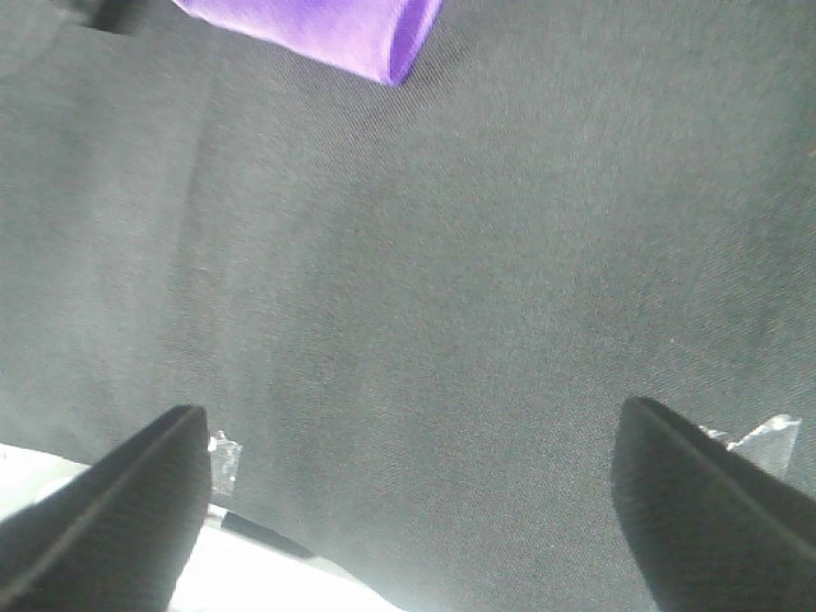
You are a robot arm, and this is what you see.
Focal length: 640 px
How far must the fingertips go to be at the towel located at (333,28)? (in cm) 27.3cm.
